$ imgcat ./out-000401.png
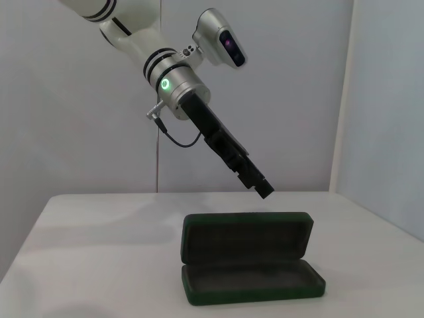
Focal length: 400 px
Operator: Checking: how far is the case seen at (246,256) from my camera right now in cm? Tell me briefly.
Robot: Approximately 51.5 cm.
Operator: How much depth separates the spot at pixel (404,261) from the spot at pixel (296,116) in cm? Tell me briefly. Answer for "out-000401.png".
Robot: Close to 27.2 cm.
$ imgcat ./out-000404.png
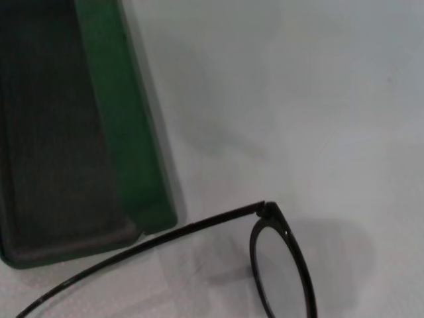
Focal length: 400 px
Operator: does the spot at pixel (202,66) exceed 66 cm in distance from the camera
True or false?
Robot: False
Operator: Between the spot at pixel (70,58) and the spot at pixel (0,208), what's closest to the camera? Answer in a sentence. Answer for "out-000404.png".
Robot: The spot at pixel (0,208) is in front.
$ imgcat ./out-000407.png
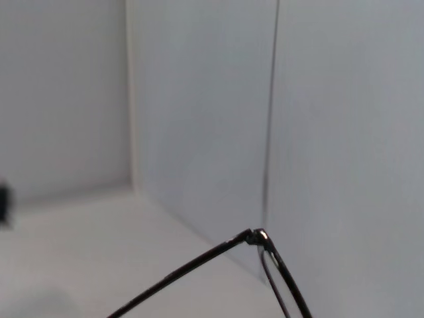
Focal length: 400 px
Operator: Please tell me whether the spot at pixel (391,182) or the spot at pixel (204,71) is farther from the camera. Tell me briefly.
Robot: Farther: the spot at pixel (204,71)
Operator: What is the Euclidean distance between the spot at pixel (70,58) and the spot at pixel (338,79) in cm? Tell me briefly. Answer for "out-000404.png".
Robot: approx 19.2 cm
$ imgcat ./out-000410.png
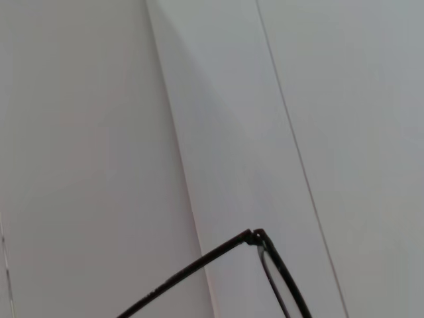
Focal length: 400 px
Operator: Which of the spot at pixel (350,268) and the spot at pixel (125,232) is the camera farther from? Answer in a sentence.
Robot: The spot at pixel (125,232) is the farther one.
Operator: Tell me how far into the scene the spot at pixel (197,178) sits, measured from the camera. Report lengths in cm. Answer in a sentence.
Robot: Its depth is about 70.2 cm.
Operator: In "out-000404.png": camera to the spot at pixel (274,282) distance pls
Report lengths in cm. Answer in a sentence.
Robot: The depth is 24.0 cm.
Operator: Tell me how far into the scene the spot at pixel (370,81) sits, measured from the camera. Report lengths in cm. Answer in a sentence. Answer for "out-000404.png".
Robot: The spot at pixel (370,81) sits about 31.4 cm away.
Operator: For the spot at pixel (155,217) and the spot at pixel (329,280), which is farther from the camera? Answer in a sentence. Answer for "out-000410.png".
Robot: That's the spot at pixel (155,217).
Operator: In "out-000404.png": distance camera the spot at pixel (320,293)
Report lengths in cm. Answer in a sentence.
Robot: It's about 24.2 cm away.
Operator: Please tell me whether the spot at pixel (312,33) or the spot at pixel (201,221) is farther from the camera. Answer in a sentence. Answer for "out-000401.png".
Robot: The more distant is the spot at pixel (312,33).
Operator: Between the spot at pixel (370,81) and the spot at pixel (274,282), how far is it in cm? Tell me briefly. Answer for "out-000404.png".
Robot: Roughly 17.5 cm in a straight line.
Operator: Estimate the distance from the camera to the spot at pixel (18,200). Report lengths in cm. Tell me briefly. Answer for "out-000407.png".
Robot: About 73.8 cm.
